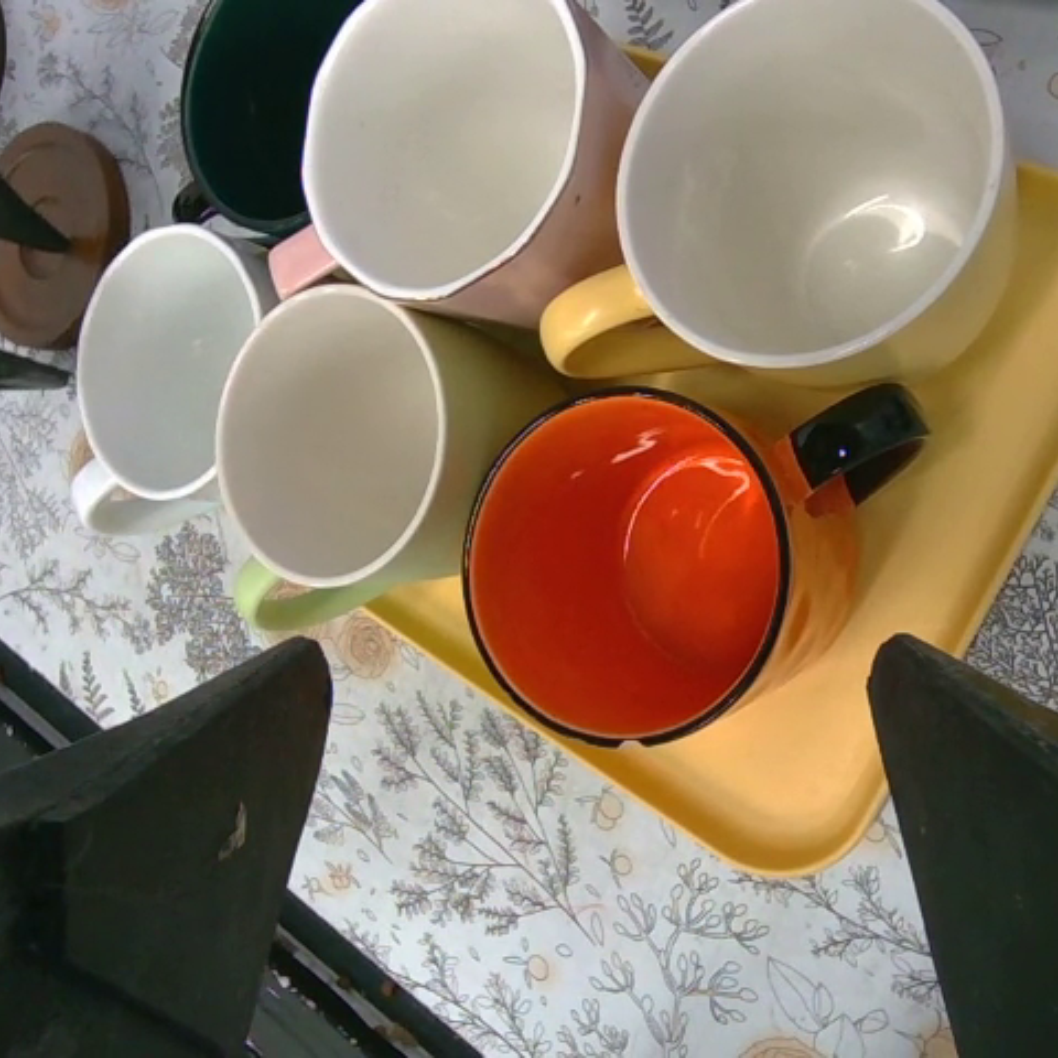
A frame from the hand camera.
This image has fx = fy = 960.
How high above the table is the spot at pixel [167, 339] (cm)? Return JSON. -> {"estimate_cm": 7.8}
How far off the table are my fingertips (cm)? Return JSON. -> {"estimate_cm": 16.3}
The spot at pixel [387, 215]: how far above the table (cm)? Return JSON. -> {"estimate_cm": 10.5}
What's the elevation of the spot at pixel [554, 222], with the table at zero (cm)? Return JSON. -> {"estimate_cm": 11.2}
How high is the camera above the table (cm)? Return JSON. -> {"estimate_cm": 29.5}
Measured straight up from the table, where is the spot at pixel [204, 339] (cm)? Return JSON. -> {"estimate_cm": 7.3}
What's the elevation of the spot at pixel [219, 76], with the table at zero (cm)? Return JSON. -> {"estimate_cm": 8.3}
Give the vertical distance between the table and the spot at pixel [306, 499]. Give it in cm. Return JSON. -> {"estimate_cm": 9.4}
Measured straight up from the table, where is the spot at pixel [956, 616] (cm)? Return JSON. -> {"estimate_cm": 0.0}
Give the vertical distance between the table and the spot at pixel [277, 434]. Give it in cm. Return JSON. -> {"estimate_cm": 9.6}
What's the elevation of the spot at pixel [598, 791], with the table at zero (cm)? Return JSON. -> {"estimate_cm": 0.0}
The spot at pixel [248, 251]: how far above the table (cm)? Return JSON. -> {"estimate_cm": 8.8}
